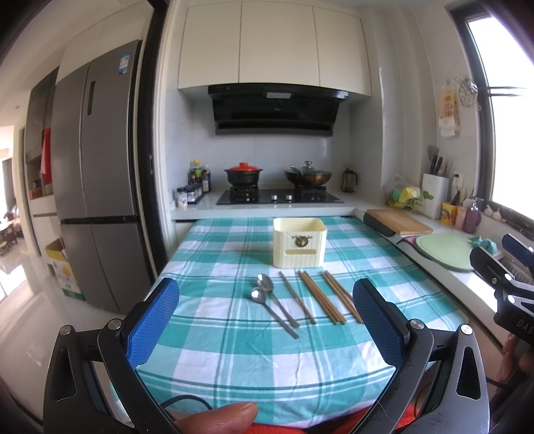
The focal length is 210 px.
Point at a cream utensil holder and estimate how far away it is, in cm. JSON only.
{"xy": [299, 240], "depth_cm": 60.6}
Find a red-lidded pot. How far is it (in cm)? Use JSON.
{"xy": [243, 175], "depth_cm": 126.3}
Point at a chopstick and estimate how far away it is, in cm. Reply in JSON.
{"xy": [295, 295], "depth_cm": 50.4}
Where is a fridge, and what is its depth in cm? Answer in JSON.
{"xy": [95, 144], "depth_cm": 82.9}
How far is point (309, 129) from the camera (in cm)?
142.3
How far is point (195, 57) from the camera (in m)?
0.942
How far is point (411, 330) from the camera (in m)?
0.062
